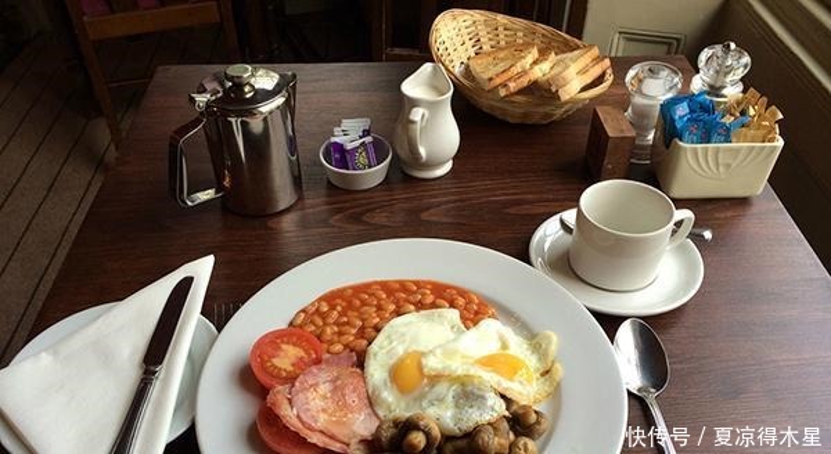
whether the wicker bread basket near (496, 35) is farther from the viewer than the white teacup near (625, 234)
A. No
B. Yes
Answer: B
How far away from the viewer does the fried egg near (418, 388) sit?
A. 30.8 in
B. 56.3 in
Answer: A
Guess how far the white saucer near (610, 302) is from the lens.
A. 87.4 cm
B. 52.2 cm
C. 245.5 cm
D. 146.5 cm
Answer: A
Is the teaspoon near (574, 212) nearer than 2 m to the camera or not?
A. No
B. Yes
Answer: B
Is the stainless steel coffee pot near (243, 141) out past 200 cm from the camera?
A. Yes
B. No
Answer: B
